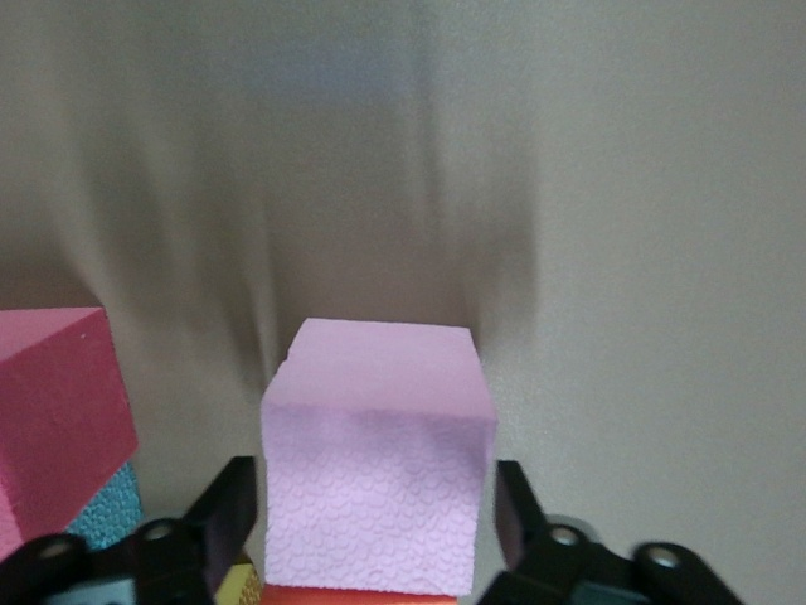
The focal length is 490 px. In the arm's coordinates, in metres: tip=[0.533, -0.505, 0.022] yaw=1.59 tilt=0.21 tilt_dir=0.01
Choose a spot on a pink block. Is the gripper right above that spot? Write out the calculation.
Pink block: pixel (377, 454)
Going straight down, the gripper lands at: (376, 492)
Offset right in the image ≈ 0.004 m
Offset up in the image ≈ 0.036 m
Image right, in the arm's axes = (cos(yaw), sin(yaw)) = (cos(1.59), sin(1.59)) = (-0.019, 1.000)
Image up, in the arm's axes = (-sin(yaw), cos(yaw)) = (-1.000, -0.019)
Move = offset right × image right + offset up × image up = 0.004 × (-0.019, 1.000) + 0.036 × (-1.000, -0.019) = (-0.036, 0.003) m
Target = tip + move = (0.533, -0.505) + (-0.036, 0.003) = (0.497, -0.502) m
Length of the move = √((-0.036)² + 0.003²) = 0.036 m
Lined up (within 0.02 m)? 0.036 ≥ 0.02, so no
